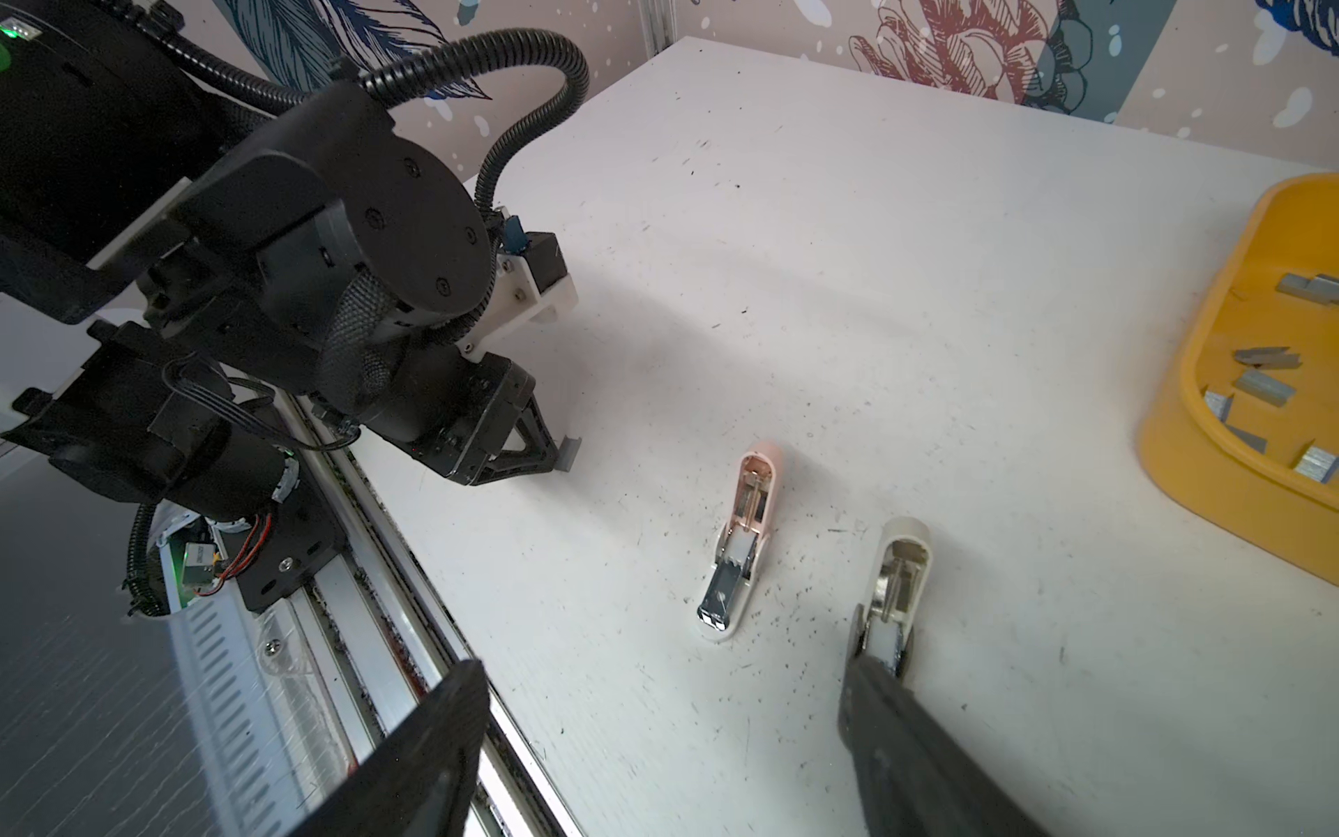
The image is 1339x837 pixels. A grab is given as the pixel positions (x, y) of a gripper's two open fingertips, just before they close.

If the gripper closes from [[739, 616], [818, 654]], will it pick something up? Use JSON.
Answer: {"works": false, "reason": "misses"}

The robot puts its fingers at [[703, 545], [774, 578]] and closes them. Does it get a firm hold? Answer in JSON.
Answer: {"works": true}

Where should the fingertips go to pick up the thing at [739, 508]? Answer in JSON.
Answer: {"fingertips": [[700, 480], [815, 519]]}

